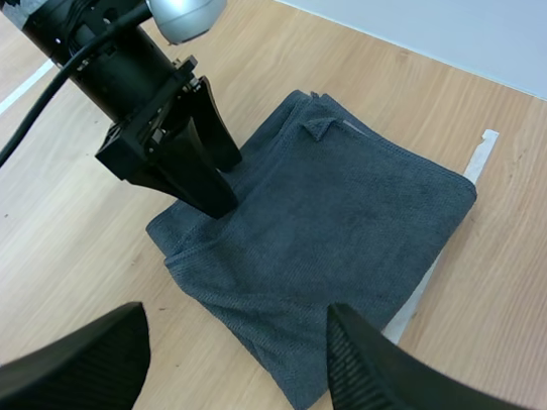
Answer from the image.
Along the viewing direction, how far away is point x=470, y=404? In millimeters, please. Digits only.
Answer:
66
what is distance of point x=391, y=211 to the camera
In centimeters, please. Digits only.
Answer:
31
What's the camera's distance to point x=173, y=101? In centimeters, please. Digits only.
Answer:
25
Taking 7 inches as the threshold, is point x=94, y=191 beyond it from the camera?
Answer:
yes
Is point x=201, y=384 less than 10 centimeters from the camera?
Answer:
no
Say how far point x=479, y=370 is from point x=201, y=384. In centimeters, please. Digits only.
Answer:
20
